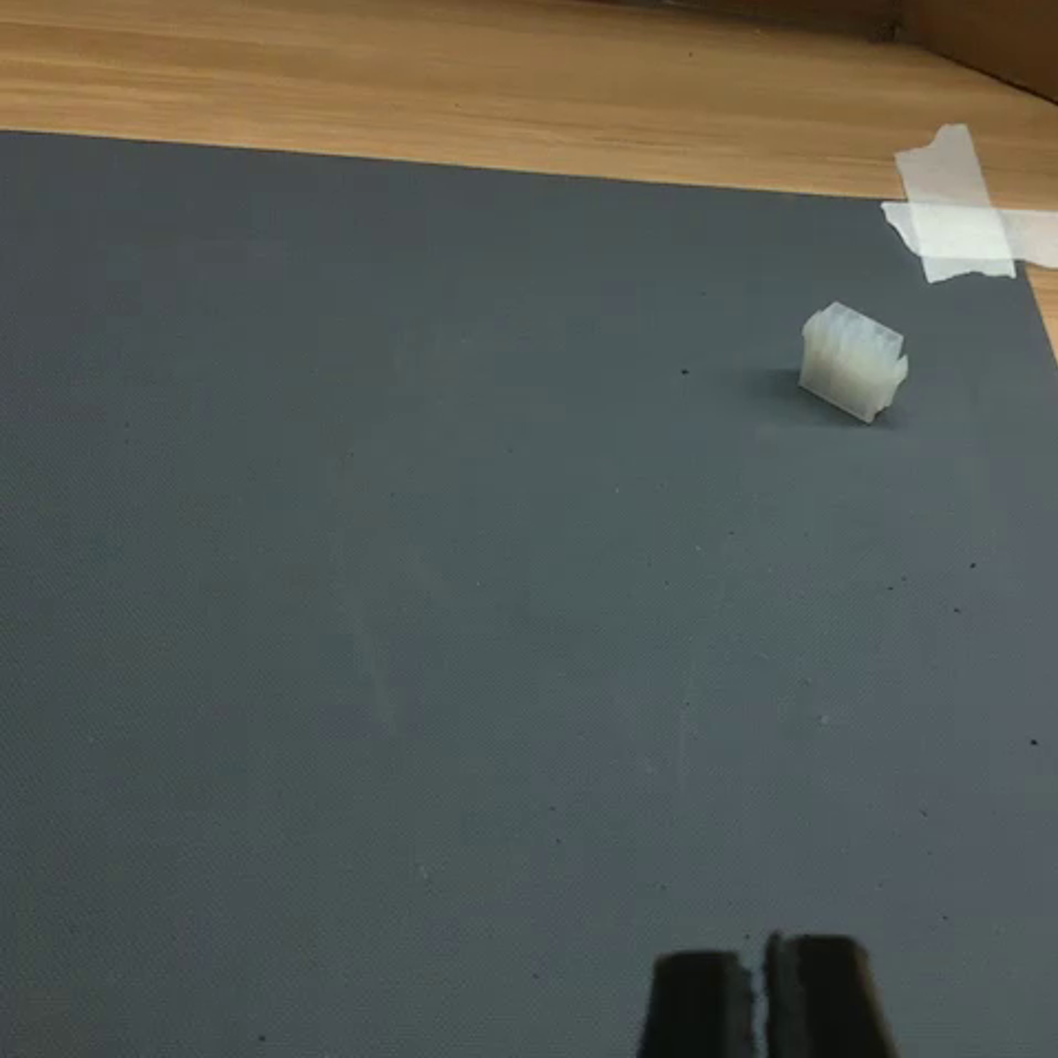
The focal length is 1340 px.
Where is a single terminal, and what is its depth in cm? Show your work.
Location: (855, 363)
Opposite edges: (803, 336), (898, 387)
Size in the image = sqrt((898 - 803)**2 + (387 - 336)**2) = 108 px
Physical size ~ 3.1 cm
Depth = focal length * physical size / size in the image = 1340 * 3.1 / 108 = 38.5 cm
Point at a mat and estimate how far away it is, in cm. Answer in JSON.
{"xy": [489, 619], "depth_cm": 31.1}
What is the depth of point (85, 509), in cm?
32.1
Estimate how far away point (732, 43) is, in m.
0.52
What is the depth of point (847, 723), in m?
0.30
